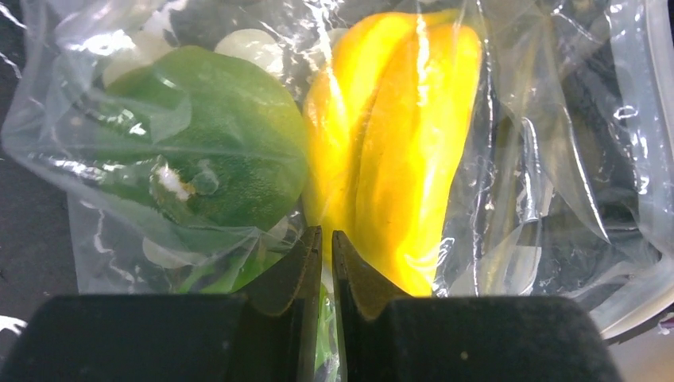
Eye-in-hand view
### Pushing the yellow banana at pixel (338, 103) in a straight line until it touches the green fruit at pixel (202, 134): which way does the yellow banana travel in the camera's view, left or right? Answer in JSON.
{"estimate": "left"}

### In the camera image, which way should you move to go from the green fruit at pixel (202, 134) toward the yellow banana, right or left? Answer in JSON.
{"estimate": "right"}

